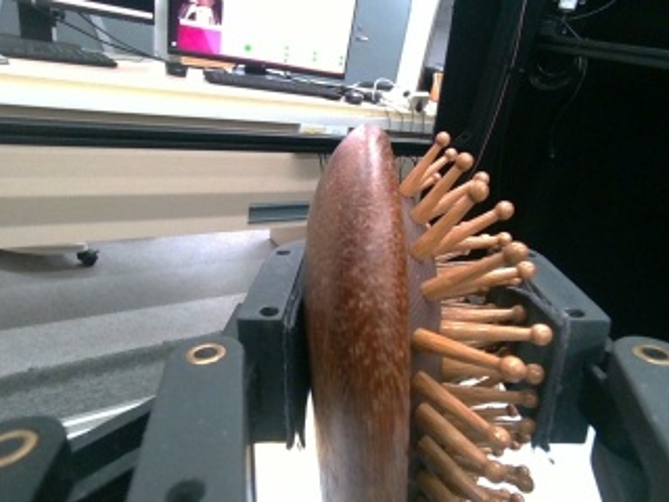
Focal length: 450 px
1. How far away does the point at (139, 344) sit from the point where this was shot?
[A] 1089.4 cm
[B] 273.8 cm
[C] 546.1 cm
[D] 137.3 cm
D
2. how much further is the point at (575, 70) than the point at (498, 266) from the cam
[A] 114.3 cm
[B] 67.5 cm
A
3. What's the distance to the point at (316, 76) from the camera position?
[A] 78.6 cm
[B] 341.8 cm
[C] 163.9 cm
C
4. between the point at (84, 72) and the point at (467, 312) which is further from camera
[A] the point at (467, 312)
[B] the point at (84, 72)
B
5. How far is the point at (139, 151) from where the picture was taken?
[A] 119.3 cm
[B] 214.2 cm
A
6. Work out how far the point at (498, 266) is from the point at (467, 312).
1.2 cm
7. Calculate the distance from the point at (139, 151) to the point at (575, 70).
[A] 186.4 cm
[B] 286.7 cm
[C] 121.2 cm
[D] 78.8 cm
C
